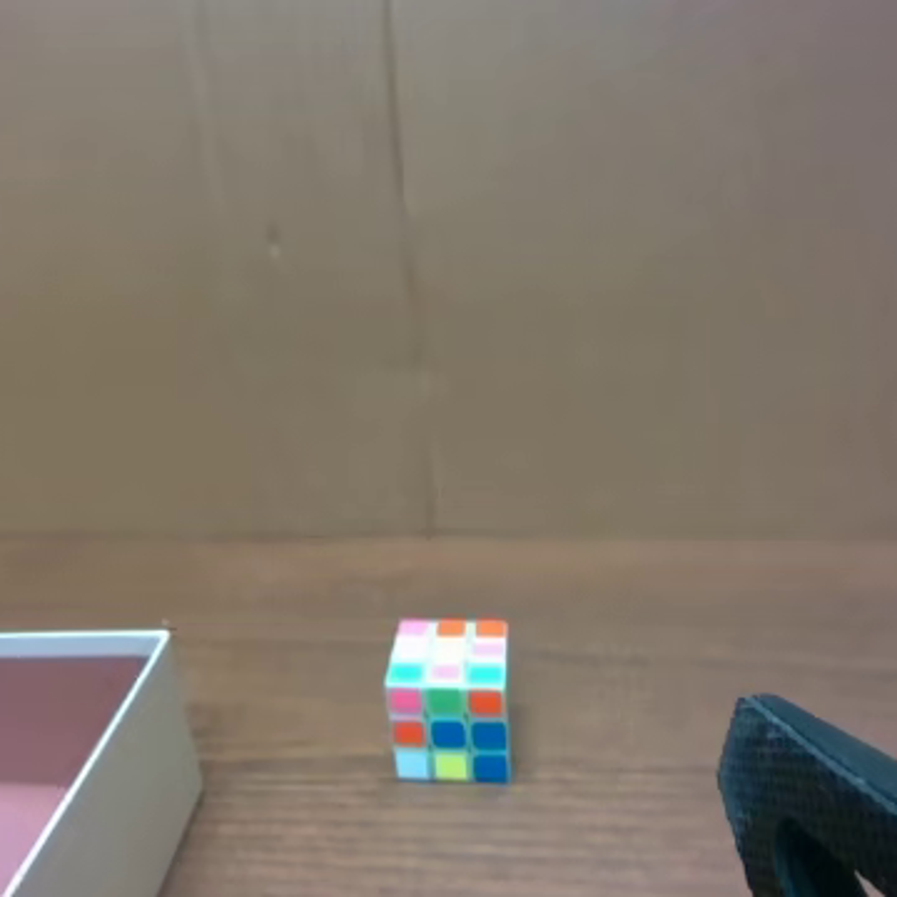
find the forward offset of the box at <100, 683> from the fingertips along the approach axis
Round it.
9 in in the pointing direction.
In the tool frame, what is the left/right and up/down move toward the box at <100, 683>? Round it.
The alignment correction needed for the box at <100, 683> in the gripper's own frame is 4 in to the left and 8 in down.
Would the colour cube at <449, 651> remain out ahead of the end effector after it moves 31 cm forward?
Nope
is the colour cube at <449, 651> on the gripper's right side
Yep
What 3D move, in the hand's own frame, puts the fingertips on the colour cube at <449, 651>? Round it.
You'd move 2 in to the right, 7 in down and 10 in forward.
